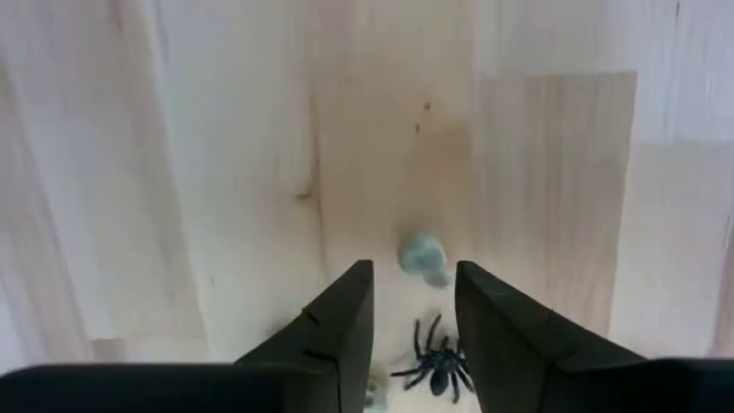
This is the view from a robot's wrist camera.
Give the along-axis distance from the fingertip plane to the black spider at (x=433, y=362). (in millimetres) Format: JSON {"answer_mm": 7}
